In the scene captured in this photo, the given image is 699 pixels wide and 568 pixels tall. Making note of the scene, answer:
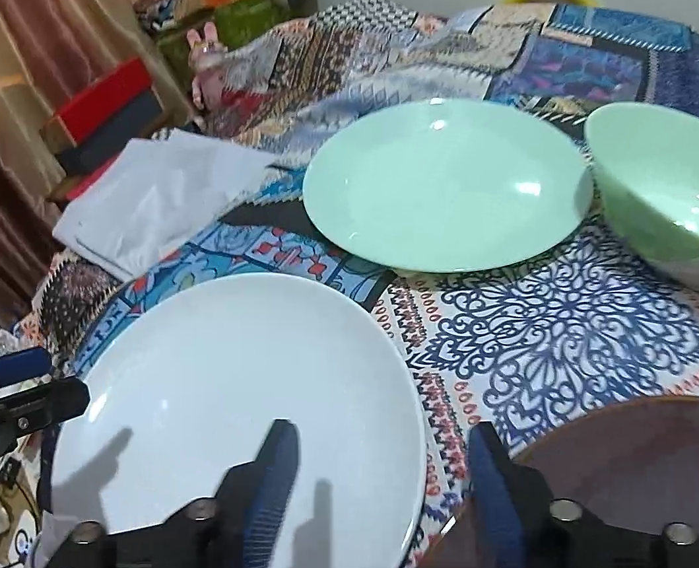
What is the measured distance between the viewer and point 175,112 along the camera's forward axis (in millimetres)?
882

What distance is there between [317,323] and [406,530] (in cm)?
9.4

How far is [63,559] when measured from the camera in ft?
0.169

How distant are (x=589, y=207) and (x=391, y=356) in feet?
0.463

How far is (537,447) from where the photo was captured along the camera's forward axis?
10.9 centimetres

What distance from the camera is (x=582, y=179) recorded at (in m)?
0.203

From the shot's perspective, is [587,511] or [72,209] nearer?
[587,511]

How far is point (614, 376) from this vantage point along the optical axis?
0.129m

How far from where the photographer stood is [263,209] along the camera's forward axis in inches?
11.01

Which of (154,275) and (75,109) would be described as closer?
(154,275)

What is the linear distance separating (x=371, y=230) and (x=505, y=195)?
82 millimetres

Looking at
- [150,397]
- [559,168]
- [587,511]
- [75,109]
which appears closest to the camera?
[587,511]

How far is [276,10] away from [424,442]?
1521 mm

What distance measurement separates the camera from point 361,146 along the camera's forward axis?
0.270m

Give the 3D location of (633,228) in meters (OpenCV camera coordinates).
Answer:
(0.122, -0.028, 0.146)

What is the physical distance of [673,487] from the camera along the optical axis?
86 mm

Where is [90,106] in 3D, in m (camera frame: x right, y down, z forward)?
(-0.553, -0.395, 0.683)

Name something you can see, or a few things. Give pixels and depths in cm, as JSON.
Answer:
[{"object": "large white plate", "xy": [233, 424], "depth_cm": 16.5}, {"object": "green bowl", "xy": [696, 199], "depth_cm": 17.5}, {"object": "green plate", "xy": [445, 186], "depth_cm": 23.6}, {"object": "folded white cloth", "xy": [161, 199], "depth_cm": 56.4}]
